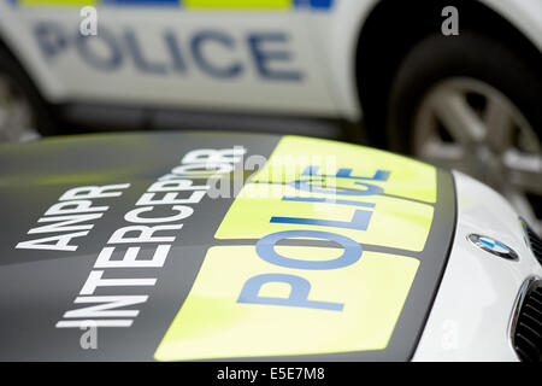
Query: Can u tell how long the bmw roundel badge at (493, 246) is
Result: about 0.08 m
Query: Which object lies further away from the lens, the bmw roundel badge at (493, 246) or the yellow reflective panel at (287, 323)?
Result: the bmw roundel badge
